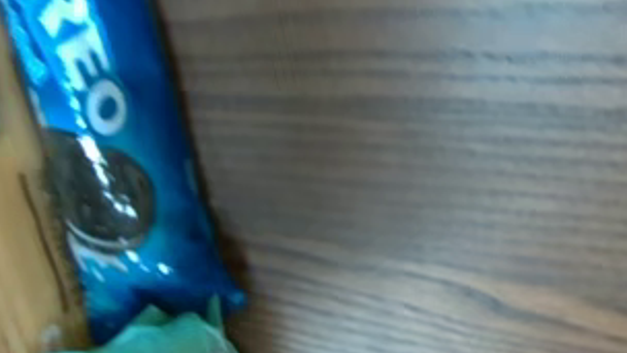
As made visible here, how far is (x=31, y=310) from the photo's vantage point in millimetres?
251

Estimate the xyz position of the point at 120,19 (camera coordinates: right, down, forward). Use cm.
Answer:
(-6.1, -5.0, 22.9)

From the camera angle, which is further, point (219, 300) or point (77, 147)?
point (219, 300)

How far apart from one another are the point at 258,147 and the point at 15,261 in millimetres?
93

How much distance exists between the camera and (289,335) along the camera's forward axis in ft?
0.93

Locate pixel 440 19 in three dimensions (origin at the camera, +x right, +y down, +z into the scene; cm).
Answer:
(4.7, -5.7, 24.3)

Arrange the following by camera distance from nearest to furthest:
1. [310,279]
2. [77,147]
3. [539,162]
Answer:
[77,147], [539,162], [310,279]

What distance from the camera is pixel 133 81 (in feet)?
0.76

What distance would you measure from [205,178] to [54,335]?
0.08 meters

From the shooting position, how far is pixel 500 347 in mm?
274

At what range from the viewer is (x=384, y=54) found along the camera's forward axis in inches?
9.80

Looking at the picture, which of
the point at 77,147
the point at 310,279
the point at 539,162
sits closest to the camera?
the point at 77,147

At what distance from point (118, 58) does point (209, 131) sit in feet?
0.15

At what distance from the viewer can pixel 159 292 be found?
247 millimetres

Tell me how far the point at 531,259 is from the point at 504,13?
0.10 meters

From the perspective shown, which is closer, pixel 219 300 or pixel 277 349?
pixel 219 300

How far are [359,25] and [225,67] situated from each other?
5.2cm

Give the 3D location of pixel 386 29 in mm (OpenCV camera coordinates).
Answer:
(27, -54, 247)

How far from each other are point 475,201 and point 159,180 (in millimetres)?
118

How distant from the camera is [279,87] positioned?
0.26 m

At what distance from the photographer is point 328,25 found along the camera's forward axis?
9.79 inches

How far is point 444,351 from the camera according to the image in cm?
27.8
